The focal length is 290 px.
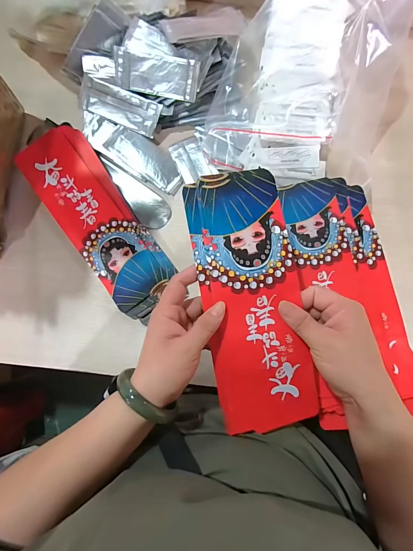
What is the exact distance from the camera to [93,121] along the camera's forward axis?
431 mm

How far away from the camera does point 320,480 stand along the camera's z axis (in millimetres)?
312

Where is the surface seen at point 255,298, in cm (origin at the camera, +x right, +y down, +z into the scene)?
(5.2, 2.4, 30.1)

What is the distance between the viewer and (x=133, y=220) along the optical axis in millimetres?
403

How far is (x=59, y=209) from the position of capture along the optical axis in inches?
15.61

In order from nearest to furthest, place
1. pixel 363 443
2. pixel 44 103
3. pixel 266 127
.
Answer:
pixel 363 443, pixel 266 127, pixel 44 103

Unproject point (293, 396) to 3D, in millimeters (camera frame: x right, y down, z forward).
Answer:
(98, 137, 323)

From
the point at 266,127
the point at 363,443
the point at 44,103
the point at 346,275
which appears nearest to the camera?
the point at 363,443

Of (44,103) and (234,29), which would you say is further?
(44,103)

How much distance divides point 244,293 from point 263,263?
0.120ft

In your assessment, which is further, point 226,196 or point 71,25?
point 71,25

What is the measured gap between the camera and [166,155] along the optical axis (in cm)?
43.2

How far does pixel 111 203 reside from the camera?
1.318 feet

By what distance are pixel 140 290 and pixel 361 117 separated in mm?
402

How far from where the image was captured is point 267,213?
0.983 feet

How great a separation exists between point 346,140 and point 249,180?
23.4 cm

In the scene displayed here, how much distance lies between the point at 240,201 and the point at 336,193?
165 mm

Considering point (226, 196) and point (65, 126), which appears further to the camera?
point (65, 126)

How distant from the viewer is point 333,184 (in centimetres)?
38.3

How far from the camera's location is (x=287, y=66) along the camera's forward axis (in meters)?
0.398

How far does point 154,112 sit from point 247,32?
0.662 feet

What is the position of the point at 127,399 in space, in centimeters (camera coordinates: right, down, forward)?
(-7.5, 11.7, 27.0)

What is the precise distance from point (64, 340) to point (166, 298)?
20.1 cm
